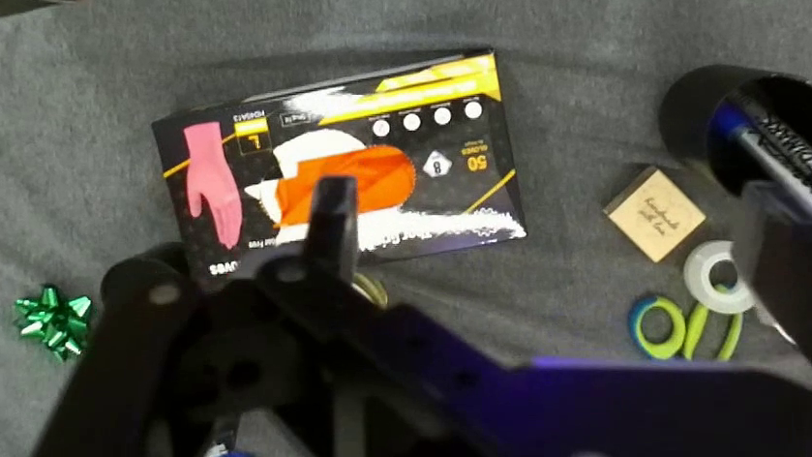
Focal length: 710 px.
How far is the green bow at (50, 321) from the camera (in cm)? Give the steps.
True size ≈ 4.2 cm
Edges: (43, 345), (59, 292)
Size in pixels = √((59 - 43)² + (345 - 292)²) = 55 px
Distance = focal length · true size / size in pixels = 710 · 4.2 / 55 = 54.2 cm
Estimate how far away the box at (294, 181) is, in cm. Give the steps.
True size ≈ 23.4 cm
Edges: (174, 204), (508, 142)
Size in pixels = √((508 - 174)² + (204 - 142)²) = 340 px
Distance = focal length · true size / size in pixels = 710 · 23.4 / 340 = 48.9 cm
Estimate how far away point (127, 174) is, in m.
0.548
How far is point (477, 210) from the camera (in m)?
0.485
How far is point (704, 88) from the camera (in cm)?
46.2
